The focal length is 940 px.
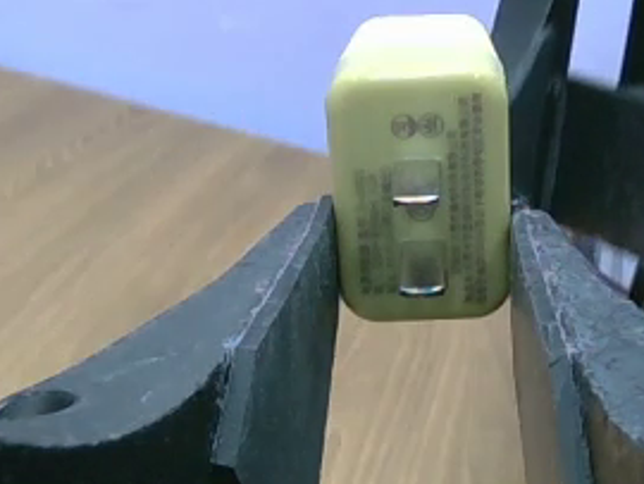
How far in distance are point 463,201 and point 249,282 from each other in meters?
0.039

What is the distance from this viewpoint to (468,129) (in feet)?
0.431

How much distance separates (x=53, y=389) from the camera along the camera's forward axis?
8.5 cm

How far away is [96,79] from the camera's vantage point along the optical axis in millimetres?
932

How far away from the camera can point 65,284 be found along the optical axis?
2.014 feet

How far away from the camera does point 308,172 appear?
2.658 feet

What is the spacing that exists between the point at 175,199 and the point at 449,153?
61.3cm

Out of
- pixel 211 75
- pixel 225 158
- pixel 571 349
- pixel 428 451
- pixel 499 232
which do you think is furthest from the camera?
pixel 211 75

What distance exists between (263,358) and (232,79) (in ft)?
2.656

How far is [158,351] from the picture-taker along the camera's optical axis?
0.093m

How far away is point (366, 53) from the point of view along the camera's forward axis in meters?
0.135

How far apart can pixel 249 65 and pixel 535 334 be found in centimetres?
78.6

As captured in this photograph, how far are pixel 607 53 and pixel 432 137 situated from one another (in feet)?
2.273

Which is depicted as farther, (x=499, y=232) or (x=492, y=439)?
(x=492, y=439)

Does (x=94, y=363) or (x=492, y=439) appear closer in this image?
(x=94, y=363)

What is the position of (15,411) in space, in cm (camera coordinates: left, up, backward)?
(2.3, -1.3, -7.7)

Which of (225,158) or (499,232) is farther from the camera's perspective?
(225,158)

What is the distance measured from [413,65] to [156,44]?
2.626 ft

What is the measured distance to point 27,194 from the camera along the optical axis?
708 mm

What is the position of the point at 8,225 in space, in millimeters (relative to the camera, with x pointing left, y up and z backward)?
(208, 14, -668)

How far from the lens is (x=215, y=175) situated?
78.0 centimetres

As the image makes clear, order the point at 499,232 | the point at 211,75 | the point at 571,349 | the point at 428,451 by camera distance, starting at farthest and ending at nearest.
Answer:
the point at 211,75 > the point at 428,451 > the point at 499,232 > the point at 571,349

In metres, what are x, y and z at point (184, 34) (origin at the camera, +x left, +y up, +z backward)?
(0.126, 0.195, -0.881)
